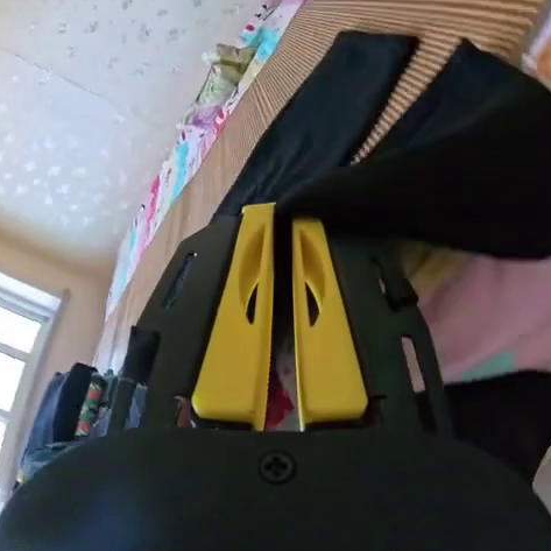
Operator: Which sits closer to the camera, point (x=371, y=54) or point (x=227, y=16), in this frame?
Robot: point (x=371, y=54)
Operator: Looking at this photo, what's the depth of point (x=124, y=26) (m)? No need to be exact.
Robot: around 1.12 m
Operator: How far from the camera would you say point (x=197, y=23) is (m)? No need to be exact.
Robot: around 1.18 m
